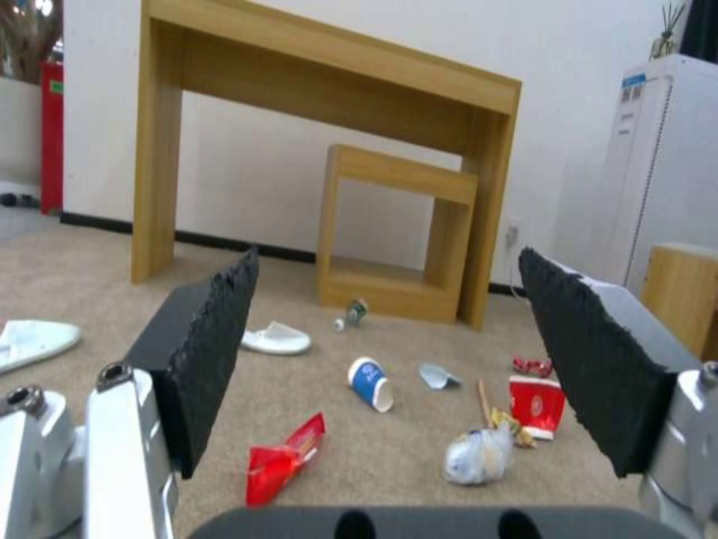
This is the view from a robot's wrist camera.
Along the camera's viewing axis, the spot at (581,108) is 2.18 m out.
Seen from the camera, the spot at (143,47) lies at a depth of 1.15 m.
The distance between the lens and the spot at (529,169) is 2.18 m.
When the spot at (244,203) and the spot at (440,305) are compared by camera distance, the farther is the spot at (244,203).
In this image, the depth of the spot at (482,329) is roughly 1.57 m.
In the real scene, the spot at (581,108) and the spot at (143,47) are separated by 2.31 m, point to point.
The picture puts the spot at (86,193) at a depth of 1.74 m.
